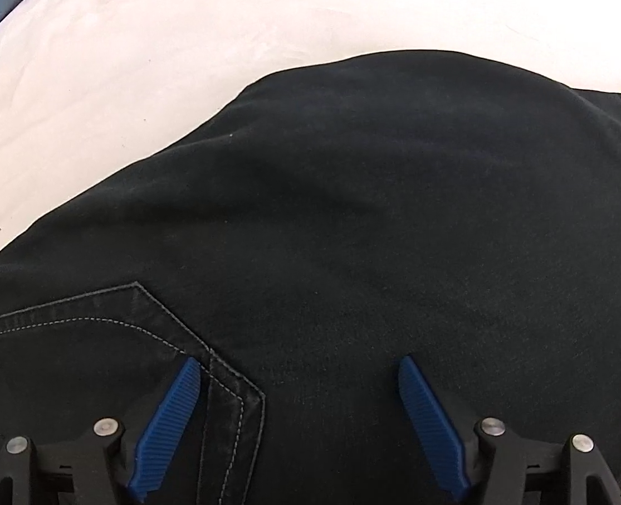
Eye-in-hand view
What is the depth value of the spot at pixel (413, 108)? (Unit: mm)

The spot at pixel (413, 108) sits about 145 millimetres away.

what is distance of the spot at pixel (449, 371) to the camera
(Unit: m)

0.112 metres.

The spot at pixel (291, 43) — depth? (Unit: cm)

22.3 centimetres or so.

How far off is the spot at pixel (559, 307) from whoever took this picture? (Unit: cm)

Approximately 11.6 centimetres.

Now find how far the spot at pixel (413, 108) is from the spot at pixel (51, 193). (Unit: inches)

Roughly 8.7 inches in a straight line.

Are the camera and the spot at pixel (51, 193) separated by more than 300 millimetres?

no

